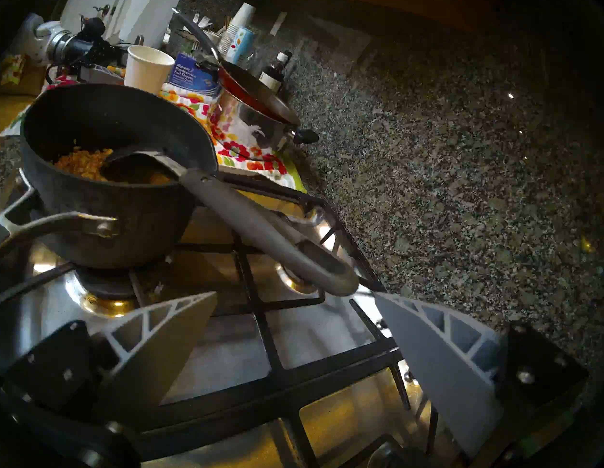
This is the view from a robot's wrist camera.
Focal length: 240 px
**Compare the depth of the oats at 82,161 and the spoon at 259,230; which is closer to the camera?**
The spoon.

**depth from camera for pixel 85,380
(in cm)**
4.1 cm.

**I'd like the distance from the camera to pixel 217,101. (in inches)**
17.6 in.

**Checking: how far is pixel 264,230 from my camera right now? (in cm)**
11.0 cm.

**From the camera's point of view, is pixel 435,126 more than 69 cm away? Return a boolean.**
False

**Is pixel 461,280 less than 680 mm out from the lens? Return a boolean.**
True

